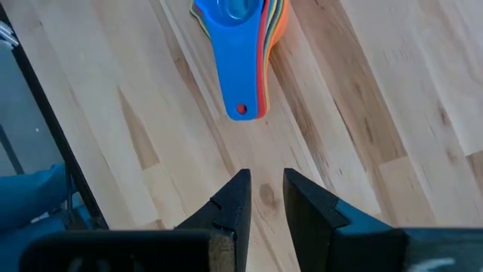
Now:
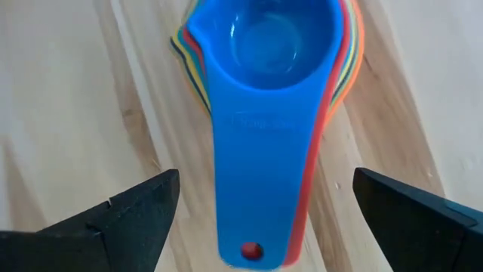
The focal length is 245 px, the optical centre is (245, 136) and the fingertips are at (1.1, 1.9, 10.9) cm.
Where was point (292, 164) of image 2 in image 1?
[250, 59]
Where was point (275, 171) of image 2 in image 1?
[243, 64]
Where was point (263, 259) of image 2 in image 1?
[247, 112]
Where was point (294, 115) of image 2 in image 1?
[247, 36]
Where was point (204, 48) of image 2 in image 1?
[204, 12]
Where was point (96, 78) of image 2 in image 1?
[157, 43]
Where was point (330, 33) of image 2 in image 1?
out of view
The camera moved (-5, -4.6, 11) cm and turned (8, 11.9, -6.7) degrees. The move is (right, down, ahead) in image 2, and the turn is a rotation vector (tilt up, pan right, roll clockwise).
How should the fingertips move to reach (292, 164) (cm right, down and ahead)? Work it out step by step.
Same point in image 1: (250, 59)
Lens distortion: small
Without the rotation = (250, 59) rotated by (-8, -11.9, 6.7) degrees = (206, 93)
Parallax in x = 206 − 292 = -86 px
Pixels from centre = 206 − 245 = -39 px
Depth = (focal length × move right − pixels from centre × move ahead) / parallax = (245 × (-5) − (-39) × 11) / (-86) = (-1225 − (-429)) / (-86) = -796 / (-86) = 9.3 cm
Right of the camera = (x − centre x) × depth / focal length = (292 − 245) × 9.3 / 245 = 1.8 cm
Down from the camera = (y − centre y) × depth / focal length = (164 − 136) × 9.3 / 245 = 1.1 cm
From the fingertips = (right, down, depth) − fingertips = (1.8, 1.1, 9.3) − (1.1, 1.9, 10.9) = (0.7, -0.8, -1.6) cm
Between the fingers? maybe
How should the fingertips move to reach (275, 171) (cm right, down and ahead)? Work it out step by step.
Same point in image 1: (243, 64)
Lens distortion: small
Without the rotation = (243, 64) rotated by (-8, -11.9, 6.7) degrees = (199, 96)
Parallax in x = 199 − 275 = -76 px
Pixels from centre = 199 − 245 = -46 px
Depth = (focal length × move right − pixels from centre × move ahead) / parallax = (245 × (-5) − (-46) × 11) / (-76) = (-1225 − (-506)) / (-76) = -719 / (-76) = 9.5 cm
Right of the camera = (x − centre x) × depth / focal length = (275 − 245) × 9.5 / 245 = 1.2 cm
Down from the camera = (y − centre y) × depth / focal length = (171 − 136) × 9.5 / 245 = 1.4 cm
From the fingertips = (right, down, depth) − fingertips = (1.2, 1.4, 9.5) − (1.1, 1.9, 10.9) = (0.1, -0.5, -1.4) cm
Between the fingers? maybe
